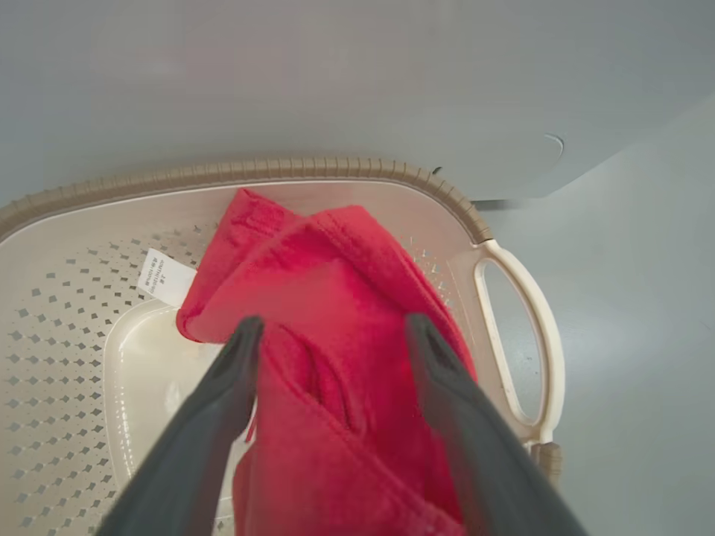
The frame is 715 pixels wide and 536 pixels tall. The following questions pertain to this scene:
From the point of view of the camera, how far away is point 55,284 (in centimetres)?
18.5

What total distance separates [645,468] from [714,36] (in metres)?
0.36

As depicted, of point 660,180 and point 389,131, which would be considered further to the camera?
point 660,180

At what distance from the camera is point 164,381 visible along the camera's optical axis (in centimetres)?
24.8

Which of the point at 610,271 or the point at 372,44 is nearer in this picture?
the point at 372,44

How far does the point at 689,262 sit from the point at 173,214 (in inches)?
22.09

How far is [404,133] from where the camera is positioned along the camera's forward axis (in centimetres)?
21.2

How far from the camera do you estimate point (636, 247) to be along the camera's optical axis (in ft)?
1.42

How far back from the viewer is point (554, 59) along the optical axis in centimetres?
17.4

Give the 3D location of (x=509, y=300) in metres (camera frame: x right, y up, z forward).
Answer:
(0.140, -0.031, 0.353)

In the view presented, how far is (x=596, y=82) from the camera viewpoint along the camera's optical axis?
199 mm

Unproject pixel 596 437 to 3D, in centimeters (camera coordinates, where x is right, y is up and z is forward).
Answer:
(21.6, -15.4, 34.5)

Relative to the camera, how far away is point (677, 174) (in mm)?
499

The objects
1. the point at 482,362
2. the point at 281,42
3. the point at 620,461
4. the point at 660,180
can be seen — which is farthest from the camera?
the point at 660,180

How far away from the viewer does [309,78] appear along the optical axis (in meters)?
0.15

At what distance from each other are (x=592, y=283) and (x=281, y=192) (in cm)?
35.7

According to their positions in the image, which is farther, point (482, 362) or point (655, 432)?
point (655, 432)

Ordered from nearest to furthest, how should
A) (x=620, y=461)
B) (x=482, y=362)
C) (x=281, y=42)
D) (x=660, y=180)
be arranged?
(x=281, y=42)
(x=482, y=362)
(x=620, y=461)
(x=660, y=180)

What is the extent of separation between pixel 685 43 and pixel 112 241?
306 mm

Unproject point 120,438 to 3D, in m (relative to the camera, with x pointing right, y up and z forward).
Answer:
(-0.157, -0.114, 0.227)

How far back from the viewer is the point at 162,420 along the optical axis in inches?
9.47

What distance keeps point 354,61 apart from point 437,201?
7.4 centimetres

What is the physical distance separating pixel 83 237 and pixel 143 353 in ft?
0.36
